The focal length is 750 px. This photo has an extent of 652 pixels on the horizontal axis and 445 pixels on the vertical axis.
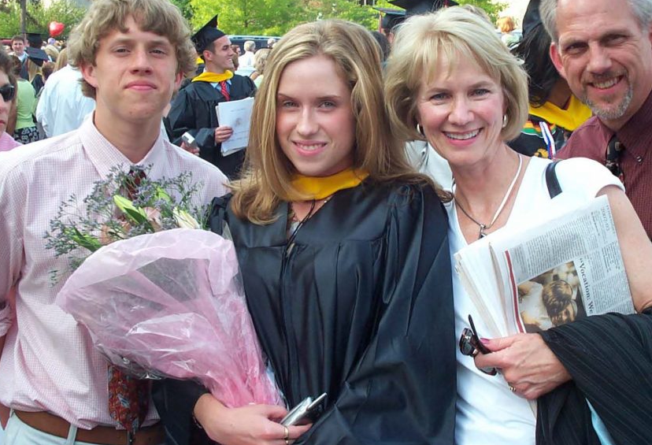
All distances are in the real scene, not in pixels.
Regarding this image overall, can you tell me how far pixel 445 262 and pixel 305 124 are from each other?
1.81 feet

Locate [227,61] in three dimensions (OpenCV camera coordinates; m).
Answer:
(-1.06, -1.74, 8.12)

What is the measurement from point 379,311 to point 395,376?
0.18 metres

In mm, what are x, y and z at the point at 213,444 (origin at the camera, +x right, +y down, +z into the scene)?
(-323, 640, 2186)

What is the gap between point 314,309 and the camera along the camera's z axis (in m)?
2.02

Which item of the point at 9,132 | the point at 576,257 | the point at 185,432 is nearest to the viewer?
the point at 576,257

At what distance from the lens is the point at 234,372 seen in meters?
2.01

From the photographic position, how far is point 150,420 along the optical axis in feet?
7.66

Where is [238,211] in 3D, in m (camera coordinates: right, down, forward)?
(-0.27, -0.03, 2.28)

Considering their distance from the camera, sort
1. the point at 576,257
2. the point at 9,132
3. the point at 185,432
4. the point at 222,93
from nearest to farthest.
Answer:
the point at 576,257, the point at 185,432, the point at 9,132, the point at 222,93

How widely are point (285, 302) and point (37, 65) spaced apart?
12885 mm

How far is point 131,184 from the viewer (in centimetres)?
211

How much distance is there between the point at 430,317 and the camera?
1.92m

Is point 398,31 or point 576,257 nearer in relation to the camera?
point 576,257

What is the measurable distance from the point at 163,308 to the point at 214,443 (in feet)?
1.61

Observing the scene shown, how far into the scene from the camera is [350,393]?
75.0 inches

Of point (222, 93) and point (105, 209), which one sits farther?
point (222, 93)

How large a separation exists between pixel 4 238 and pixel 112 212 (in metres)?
0.47

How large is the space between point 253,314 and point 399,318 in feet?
1.42

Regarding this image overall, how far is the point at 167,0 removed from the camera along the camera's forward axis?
2.54 m

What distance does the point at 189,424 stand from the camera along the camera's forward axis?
2.15 m

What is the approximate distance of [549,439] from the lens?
5.96ft

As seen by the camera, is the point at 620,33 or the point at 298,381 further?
the point at 620,33
